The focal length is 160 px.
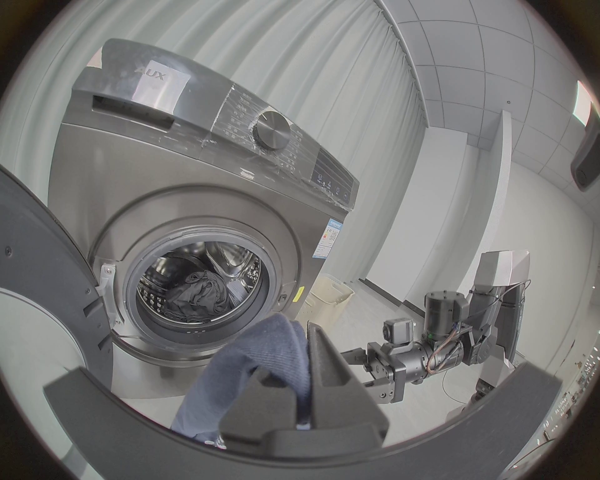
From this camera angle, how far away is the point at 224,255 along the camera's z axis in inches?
23.20

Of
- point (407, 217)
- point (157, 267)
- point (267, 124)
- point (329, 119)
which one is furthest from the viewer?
point (407, 217)

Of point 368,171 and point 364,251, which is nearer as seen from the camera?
point 368,171

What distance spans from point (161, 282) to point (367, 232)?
1919 millimetres

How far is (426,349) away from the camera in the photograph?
164mm

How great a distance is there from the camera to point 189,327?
0.341 metres

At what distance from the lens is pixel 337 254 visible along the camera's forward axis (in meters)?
1.618

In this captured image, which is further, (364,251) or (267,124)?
(364,251)

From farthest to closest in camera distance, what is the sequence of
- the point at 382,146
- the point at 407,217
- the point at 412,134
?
the point at 407,217 → the point at 412,134 → the point at 382,146

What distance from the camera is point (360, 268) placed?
2227mm

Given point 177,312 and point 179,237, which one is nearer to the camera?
point 179,237

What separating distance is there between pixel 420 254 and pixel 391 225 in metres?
0.631

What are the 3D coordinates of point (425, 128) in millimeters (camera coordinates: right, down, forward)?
(2183, -1928, 2027)

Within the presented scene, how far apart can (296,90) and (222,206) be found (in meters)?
0.860

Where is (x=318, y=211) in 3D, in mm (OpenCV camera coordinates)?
(41, -63, 357)

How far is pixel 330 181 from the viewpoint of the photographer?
33.5cm

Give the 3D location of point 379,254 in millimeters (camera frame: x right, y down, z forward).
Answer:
(1248, 245, 2406)

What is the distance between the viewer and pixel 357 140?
3.598ft

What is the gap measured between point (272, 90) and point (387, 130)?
125.7 centimetres

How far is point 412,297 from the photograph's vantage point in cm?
217.1

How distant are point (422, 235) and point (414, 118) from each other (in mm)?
1684

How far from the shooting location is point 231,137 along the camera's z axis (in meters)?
0.182

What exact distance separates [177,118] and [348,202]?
38.1 cm
